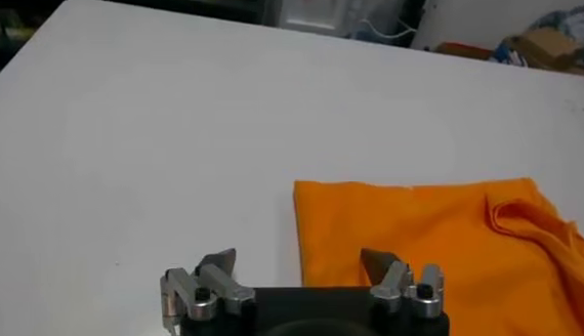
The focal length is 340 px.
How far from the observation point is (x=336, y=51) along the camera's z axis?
55.1cm

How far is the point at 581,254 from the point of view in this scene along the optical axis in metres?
0.297

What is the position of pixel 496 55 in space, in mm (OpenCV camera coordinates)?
(1243, -680, 2063)

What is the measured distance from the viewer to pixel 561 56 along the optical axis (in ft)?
6.366

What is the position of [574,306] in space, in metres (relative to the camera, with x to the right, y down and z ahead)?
(0.231, 0.114, 0.274)

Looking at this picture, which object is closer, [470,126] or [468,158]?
[468,158]

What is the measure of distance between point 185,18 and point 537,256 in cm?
54.1

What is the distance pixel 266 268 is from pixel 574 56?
252.3 centimetres

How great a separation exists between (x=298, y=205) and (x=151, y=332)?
145mm

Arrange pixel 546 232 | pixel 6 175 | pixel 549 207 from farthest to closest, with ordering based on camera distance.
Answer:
pixel 549 207 → pixel 546 232 → pixel 6 175

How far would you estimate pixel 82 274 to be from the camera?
0.699 feet

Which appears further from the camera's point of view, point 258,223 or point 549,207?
point 549,207

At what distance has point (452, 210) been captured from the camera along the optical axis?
33.1 centimetres

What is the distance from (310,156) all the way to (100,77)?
0.811ft

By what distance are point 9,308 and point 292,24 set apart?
5.082 ft

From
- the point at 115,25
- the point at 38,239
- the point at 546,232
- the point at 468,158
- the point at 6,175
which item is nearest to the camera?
the point at 38,239

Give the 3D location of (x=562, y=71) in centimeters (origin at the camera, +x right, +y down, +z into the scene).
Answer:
(160.2, -57.1, 200.8)

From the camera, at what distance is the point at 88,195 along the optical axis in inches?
10.12

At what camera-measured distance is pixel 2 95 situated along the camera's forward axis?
1.032 feet

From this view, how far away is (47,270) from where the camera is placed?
0.686ft

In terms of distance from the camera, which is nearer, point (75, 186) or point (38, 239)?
point (38, 239)

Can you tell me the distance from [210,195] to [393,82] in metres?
0.356

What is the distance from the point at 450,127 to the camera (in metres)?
0.454
